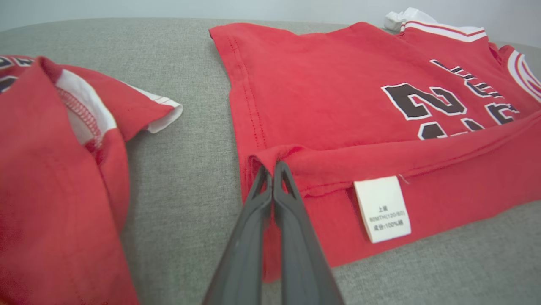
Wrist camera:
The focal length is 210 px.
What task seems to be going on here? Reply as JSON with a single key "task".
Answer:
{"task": "folding clothes"}
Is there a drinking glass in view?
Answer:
No, there isn't.
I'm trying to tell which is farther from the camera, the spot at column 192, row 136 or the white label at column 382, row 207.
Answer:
The spot at column 192, row 136
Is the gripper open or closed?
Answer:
Closed, or very nearly
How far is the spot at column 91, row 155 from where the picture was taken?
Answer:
0.087 m
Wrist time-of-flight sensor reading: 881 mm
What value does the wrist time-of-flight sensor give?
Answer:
The wrist time-of-flight sensor reads 881 mm.
